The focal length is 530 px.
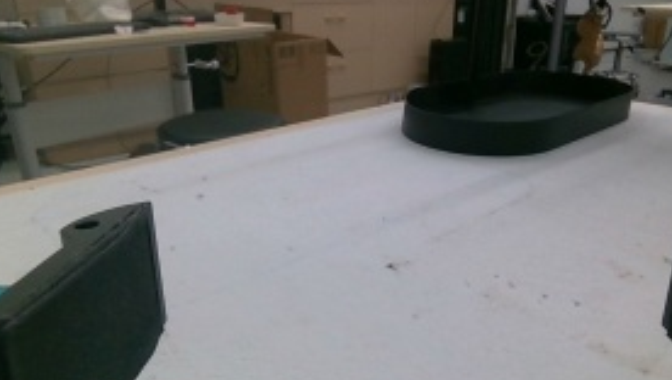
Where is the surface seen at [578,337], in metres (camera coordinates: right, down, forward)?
(0.100, 0.061, 0.212)

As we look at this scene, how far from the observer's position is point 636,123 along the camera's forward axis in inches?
20.86

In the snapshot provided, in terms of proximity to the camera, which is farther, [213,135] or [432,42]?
[432,42]

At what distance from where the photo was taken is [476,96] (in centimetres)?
61.0

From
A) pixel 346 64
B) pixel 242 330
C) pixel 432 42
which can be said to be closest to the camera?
pixel 242 330

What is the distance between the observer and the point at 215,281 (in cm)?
26.0

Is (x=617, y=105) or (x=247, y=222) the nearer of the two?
(x=247, y=222)

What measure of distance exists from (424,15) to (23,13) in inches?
89.78

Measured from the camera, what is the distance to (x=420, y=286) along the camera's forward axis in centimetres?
25.2

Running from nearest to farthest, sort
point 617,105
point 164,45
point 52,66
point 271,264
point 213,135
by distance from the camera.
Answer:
point 271,264
point 617,105
point 213,135
point 164,45
point 52,66

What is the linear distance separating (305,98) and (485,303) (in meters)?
2.353

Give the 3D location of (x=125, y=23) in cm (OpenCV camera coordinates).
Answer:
(-63.3, -50.4, 162.9)

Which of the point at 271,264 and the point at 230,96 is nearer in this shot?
the point at 271,264

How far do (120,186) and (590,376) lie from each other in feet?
1.051

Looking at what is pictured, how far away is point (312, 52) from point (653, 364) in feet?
7.832

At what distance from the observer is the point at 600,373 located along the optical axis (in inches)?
7.55

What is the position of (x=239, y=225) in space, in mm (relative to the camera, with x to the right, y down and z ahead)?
(-57, 21, 318)

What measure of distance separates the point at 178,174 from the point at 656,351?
12.87 inches

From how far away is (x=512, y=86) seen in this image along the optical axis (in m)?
0.646

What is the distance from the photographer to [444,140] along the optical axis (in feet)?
1.461

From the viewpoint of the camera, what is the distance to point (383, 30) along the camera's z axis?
321.6 centimetres

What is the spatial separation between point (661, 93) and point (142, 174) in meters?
3.646

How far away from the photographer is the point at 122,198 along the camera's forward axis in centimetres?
36.2
